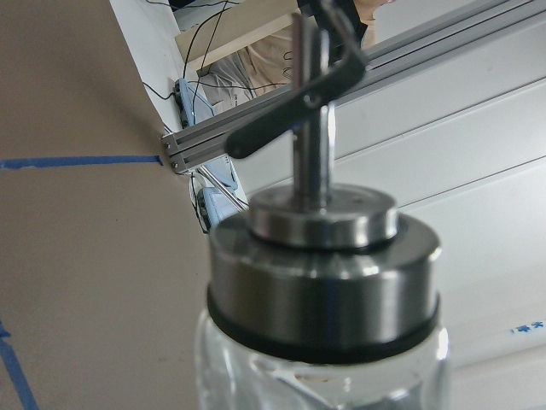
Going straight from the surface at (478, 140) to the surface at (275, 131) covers 8 feet.
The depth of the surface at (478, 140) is 8 feet.
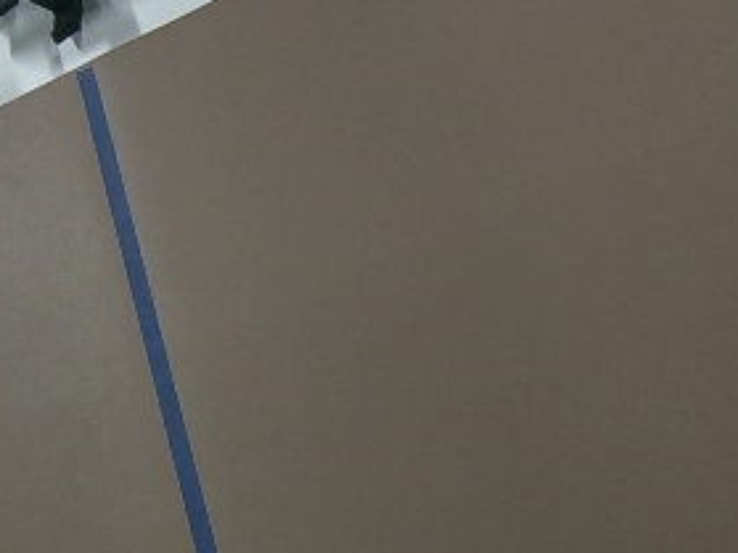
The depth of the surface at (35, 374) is 2 feet.
